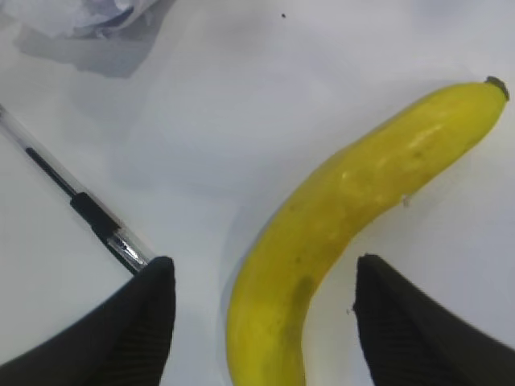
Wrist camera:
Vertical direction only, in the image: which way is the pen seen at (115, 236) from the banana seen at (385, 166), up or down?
down
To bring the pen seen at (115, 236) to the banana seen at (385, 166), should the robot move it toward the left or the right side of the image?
right
